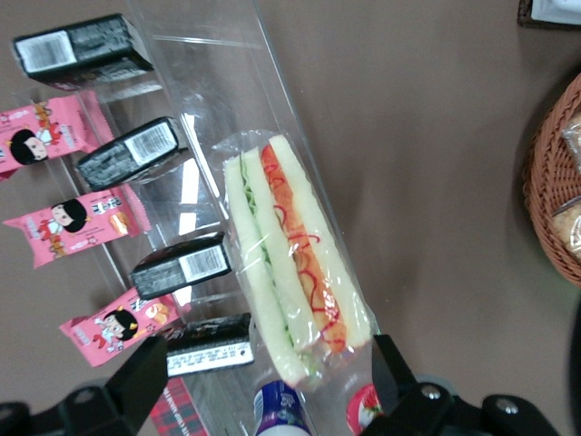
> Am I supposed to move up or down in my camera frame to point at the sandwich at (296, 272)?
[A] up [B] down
[A]
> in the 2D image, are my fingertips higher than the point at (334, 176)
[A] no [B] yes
[A]
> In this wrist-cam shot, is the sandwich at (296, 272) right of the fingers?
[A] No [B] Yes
[B]
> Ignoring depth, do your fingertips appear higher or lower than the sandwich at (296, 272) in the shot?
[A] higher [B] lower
[B]
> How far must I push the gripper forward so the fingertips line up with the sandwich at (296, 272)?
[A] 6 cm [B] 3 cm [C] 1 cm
[B]
